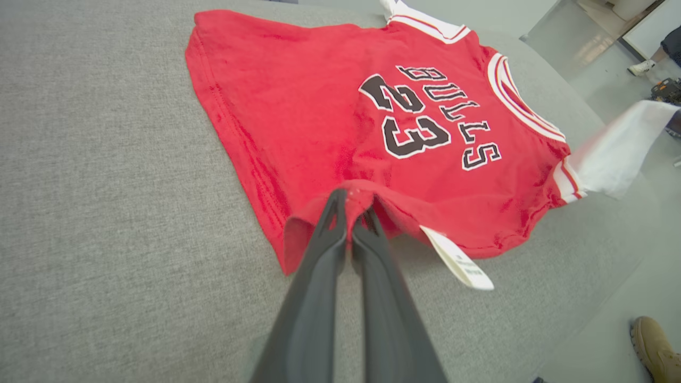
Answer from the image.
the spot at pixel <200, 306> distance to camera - 14.4 centimeters
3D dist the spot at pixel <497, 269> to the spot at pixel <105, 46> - 38.5 centimeters
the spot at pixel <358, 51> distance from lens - 30.2 centimeters
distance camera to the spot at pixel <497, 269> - 22.4 centimeters
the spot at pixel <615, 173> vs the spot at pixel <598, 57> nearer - the spot at pixel <615, 173>
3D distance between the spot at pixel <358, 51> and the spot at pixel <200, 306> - 29.3 centimeters
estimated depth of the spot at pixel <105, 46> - 20.6 centimeters
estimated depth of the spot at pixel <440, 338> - 18.5 centimeters
